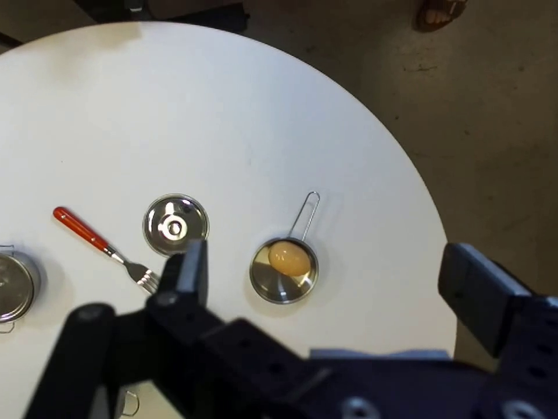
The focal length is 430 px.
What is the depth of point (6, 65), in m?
0.556
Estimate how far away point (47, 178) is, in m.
0.584
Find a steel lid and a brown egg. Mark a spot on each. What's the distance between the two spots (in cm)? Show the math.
Steel lid: at (175, 217), depth ≈ 59.9 cm
Brown egg: at (286, 255), depth ≈ 58.7 cm
Gap across the image ≈ 16.3 cm
Depth gap = 59.9 − 58.7 = 1.2 cm
Straight-line distance = √(gap across the image² + depth gap²) = √(16.3² + 1.2²) = 16.3 cm
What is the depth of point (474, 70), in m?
1.316
